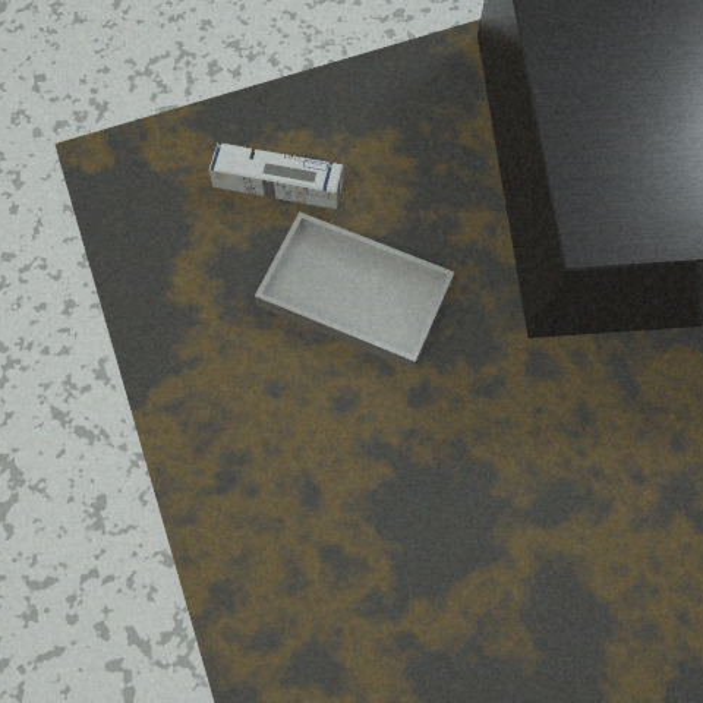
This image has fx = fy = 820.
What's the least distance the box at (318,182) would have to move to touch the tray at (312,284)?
10 mm
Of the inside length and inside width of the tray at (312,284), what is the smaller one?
40 mm
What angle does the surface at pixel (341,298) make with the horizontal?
0 deg
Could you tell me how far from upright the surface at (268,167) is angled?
90 deg
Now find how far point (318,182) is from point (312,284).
46 mm
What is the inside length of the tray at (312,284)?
69 mm
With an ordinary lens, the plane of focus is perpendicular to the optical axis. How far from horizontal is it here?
22 deg
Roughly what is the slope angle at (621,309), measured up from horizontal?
90 deg
